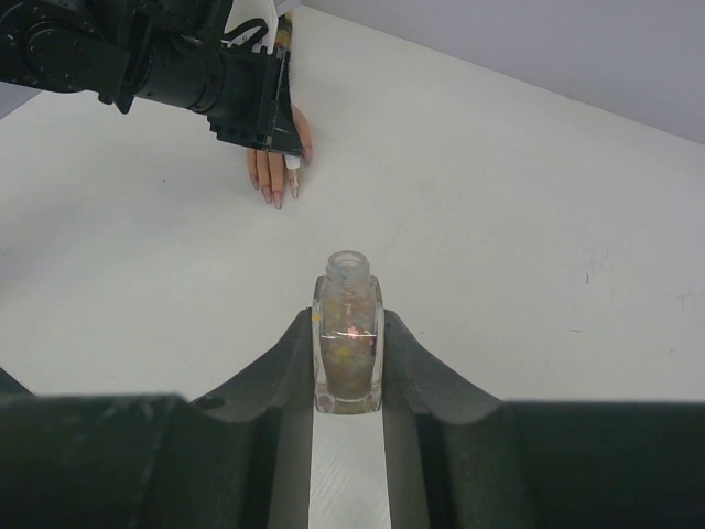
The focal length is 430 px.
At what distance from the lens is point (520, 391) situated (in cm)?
41.6

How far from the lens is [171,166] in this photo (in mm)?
572

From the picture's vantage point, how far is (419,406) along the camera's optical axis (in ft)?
0.237

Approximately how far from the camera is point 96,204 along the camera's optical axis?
1.775 feet

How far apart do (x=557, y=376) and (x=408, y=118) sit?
39.2 centimetres

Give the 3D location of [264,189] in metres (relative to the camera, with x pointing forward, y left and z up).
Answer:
(0.537, 0.111, 0.101)

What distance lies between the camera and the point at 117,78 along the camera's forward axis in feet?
0.974

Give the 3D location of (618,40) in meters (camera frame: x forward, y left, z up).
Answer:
(0.542, -0.337, 0.293)

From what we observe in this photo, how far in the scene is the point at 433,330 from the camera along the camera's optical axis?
1.475ft

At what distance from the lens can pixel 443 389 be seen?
82 millimetres

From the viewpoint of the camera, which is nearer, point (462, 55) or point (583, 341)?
point (583, 341)

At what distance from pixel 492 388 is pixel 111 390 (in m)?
0.376

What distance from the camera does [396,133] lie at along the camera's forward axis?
1.952 ft

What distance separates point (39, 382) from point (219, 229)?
24.1cm

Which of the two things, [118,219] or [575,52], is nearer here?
[118,219]

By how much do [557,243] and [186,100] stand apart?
420 mm

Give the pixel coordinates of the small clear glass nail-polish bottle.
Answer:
[349, 357]
